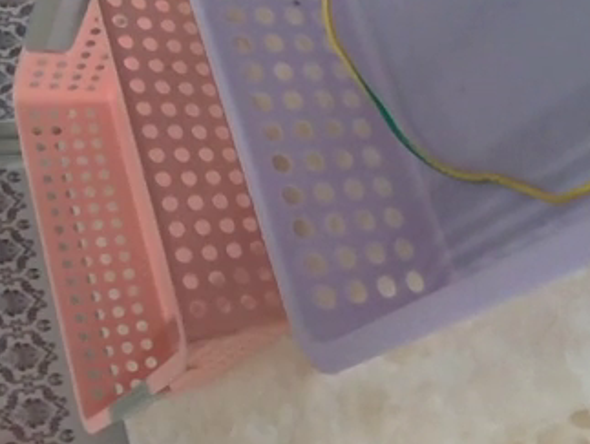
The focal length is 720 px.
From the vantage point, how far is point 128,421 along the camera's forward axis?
66.7 cm

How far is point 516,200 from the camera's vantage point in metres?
0.283

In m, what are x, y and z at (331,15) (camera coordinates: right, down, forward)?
(0.017, -0.097, 0.346)

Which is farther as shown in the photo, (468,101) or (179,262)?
(179,262)

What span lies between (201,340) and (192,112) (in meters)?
0.139

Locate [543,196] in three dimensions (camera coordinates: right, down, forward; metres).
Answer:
(0.091, -0.009, 0.269)

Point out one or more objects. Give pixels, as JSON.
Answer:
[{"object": "yellow-green cable", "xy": [483, 176]}]

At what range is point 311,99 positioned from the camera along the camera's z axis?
31.9 cm

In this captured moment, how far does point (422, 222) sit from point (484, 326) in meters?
0.052

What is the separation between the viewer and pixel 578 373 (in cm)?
26.7

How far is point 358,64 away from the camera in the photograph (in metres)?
0.340

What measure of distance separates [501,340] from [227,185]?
18.2cm

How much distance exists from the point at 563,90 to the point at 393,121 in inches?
2.81

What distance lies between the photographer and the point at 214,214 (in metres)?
0.397

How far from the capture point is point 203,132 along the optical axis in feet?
1.372

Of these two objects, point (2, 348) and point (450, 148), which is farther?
point (2, 348)

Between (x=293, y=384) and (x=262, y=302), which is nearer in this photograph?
(x=262, y=302)

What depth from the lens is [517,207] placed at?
28.2 centimetres
